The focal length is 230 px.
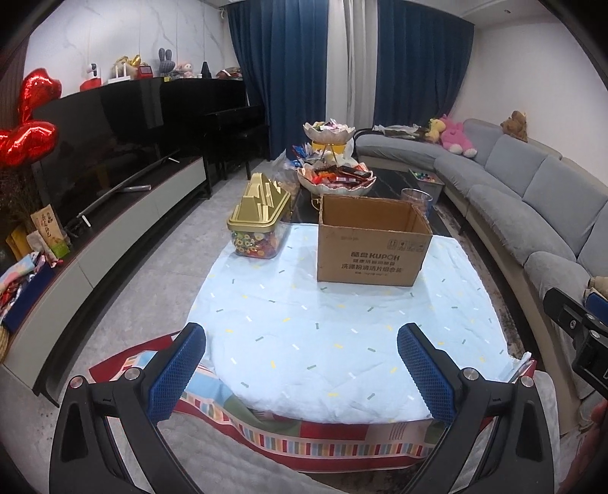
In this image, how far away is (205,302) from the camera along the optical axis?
478mm

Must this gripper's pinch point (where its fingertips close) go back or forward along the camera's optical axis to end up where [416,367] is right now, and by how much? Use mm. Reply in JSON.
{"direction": "back", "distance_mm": 47}

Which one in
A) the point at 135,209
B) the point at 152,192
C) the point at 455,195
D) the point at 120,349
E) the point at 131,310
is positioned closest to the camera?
the point at 120,349

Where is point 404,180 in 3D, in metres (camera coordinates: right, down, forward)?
(0.541, -0.408, 1.091)

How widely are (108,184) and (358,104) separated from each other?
8.703ft

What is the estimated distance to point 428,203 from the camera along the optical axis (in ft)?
1.888

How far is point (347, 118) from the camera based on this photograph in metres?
2.338

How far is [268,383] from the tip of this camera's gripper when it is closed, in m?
0.279

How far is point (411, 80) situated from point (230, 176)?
95.39 inches

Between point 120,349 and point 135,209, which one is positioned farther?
point 135,209

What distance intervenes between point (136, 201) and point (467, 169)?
2.300 m

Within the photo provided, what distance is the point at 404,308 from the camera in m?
0.460

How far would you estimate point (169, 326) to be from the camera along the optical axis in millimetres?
891

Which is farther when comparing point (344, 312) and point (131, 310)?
point (131, 310)

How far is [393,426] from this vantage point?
14.07 inches

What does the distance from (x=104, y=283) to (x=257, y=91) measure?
104.57 inches

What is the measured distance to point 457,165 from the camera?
1452mm

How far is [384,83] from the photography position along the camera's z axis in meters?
2.035

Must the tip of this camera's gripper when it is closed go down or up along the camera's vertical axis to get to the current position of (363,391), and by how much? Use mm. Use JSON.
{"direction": "down", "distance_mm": 182}

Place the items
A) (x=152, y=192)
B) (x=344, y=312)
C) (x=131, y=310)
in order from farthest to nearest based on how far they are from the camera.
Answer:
1. (x=152, y=192)
2. (x=131, y=310)
3. (x=344, y=312)

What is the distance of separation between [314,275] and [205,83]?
2.130m

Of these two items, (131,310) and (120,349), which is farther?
(131,310)

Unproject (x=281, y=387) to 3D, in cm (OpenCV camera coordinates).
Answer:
(-3.2, 20.9, 33.9)

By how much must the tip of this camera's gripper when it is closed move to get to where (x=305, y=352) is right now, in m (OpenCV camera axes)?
(0.007, 0.133, 0.261)

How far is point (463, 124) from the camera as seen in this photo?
2019 millimetres

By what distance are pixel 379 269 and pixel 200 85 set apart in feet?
7.002

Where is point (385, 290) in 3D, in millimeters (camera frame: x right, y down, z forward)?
(189, 74, 503)
